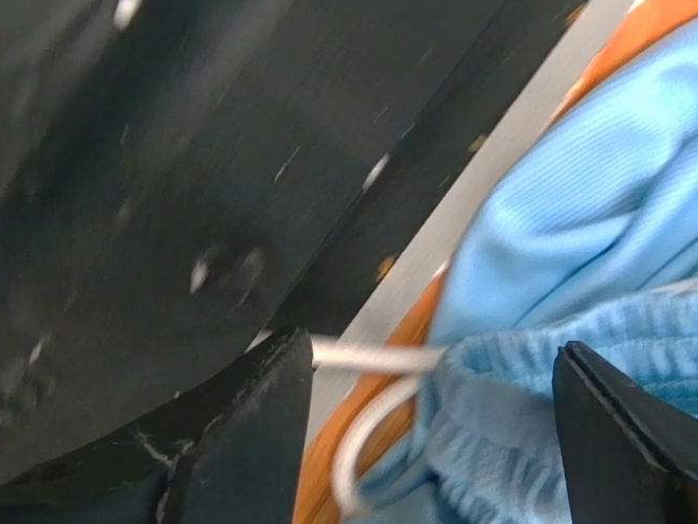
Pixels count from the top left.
The depth of the waistband seen at (658, 347) is 16.1 cm.
The vector from the waistband seen at (658, 347) to the white drawstring seen at (381, 359) has a length of 7.0 cm.
From the viewpoint of this photo, the point at (500, 310) is 17.9 cm away.
The depth of the white drawstring seen at (381, 359) minus the depth of the point at (3, 130) comes out to 5.5 cm.
The vector from the point at (500, 310) to the point at (448, 190) has a length of 3.6 cm.
The point at (528, 363) and the point at (3, 130) are 11.4 cm apart.
The point at (528, 363) appears at a camera distance of 15.5 cm.
